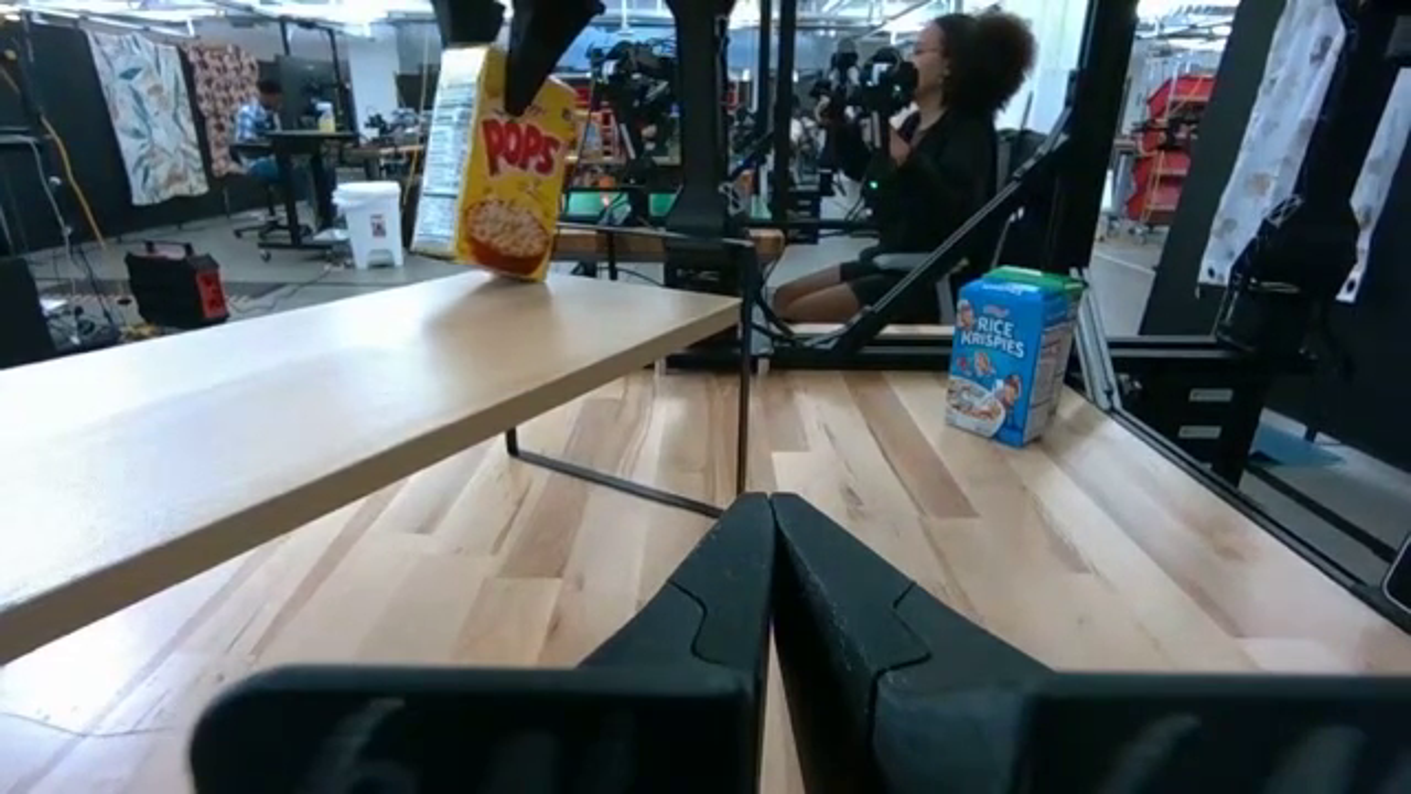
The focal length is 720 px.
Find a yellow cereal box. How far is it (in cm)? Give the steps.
Position in the image: (508, 217)
Endpoints: (471, 157), (562, 171)
Span in pixels = √((562 - 471)² + (171 - 157)²) = 92 px
Actual span ≈ 5.3 cm
Depth = focal length · actual span / span in pixels = 720 · 5.3 / 92 = 41.5 cm
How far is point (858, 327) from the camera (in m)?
0.76
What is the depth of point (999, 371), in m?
0.58
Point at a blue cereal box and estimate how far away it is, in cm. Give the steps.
Position in the image: (1017, 307)
Endpoints: (954, 344), (1066, 367)
Span in pixels = √((1066 - 954)² + (367 - 344)²) = 114 px
Actual span ≈ 9.2 cm
Depth = focal length · actual span / span in pixels = 720 · 9.2 / 114 = 58.1 cm
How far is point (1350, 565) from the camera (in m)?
0.43
